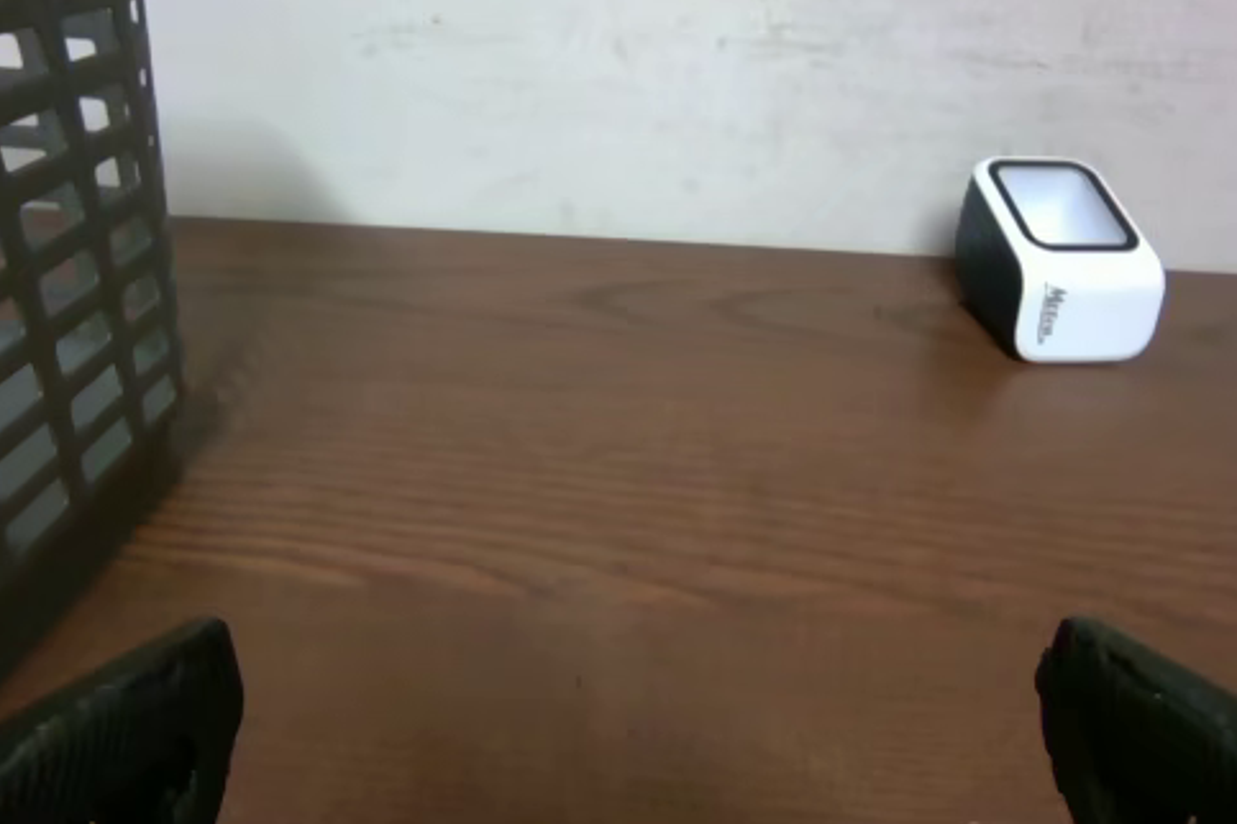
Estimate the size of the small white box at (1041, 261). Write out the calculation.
Actual span ≈ 11.4 cm
Opposite edges: (956, 261), (1158, 261)
Span in pixels = 1158 − 956 = 202 px
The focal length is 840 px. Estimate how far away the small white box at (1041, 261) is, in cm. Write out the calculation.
Distance = focal length × actual span ÷ span in pixels = 840 × 11.4 ÷ 202 = 47.4 cm
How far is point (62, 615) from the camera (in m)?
0.301
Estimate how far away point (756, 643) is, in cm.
30.6
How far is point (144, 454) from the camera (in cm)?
34.5
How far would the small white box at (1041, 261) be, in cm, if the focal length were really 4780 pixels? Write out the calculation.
Distance = focal length × actual span ÷ span in pixels = 4780 × 11.4 ÷ 202 = 269.8 cm
